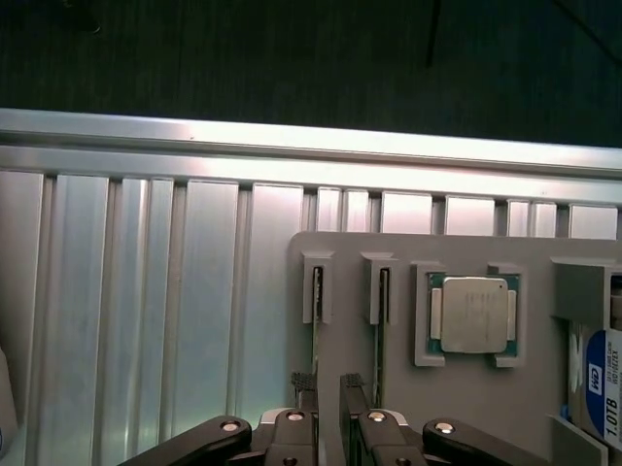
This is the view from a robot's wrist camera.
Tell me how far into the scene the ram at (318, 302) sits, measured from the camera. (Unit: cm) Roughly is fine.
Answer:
21 centimeters
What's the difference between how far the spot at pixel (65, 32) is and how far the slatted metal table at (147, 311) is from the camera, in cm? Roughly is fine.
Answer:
84 centimeters
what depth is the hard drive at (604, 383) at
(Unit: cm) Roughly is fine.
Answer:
20 centimeters
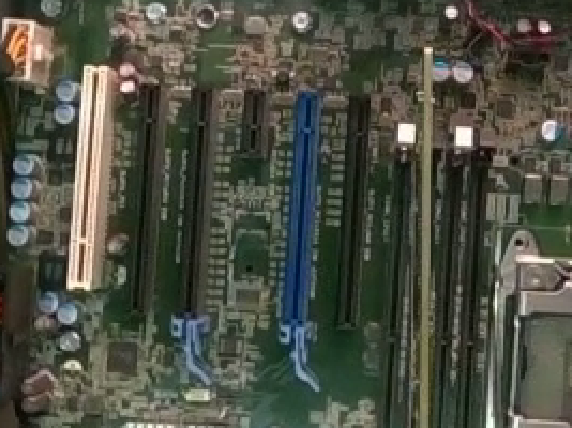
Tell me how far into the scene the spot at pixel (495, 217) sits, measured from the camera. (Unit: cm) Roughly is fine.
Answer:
33 centimeters
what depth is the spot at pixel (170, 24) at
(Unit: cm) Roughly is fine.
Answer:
34 centimeters
